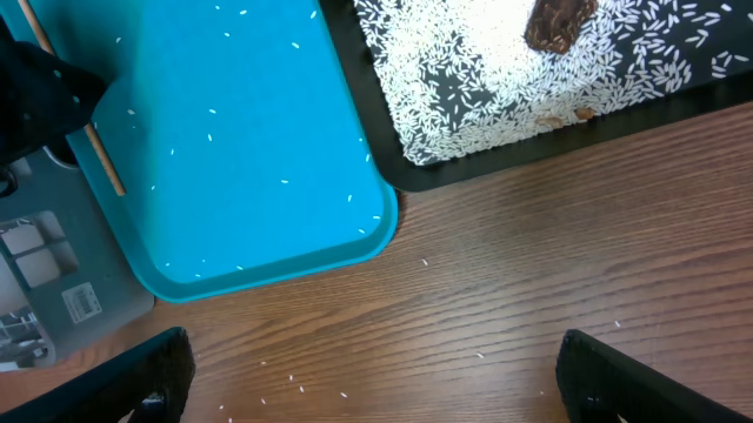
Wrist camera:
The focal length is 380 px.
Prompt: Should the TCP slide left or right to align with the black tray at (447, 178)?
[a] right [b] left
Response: [a]

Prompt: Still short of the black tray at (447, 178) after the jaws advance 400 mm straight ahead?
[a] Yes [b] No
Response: [b]

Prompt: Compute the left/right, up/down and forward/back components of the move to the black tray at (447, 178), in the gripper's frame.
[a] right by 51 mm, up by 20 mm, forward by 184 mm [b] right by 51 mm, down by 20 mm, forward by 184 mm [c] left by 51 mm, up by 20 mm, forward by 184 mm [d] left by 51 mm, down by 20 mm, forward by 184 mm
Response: [b]

